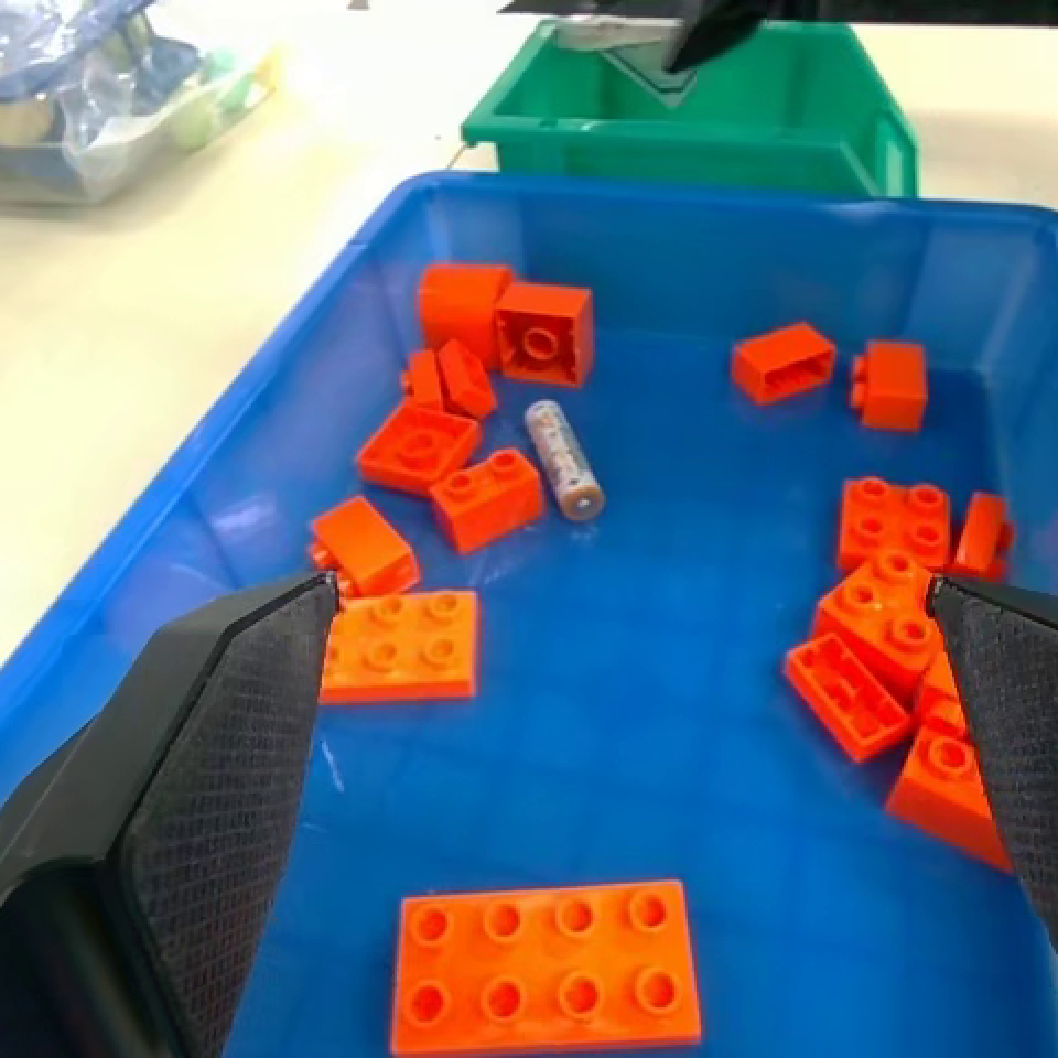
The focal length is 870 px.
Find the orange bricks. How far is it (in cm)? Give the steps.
Pixel: (545, 964)
Edges: (394, 977), (695, 962)
Size in the image = √((695 − 394)² + (977 − 962)²) = 301 px
Physical size ≈ 6.1 cm
Distance from the camera = focal length × physical size ÷ size in the image = 870 × 6.1 ÷ 301 = 17.6 cm
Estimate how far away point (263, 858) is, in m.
0.078
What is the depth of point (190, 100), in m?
0.493
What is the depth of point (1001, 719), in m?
0.087
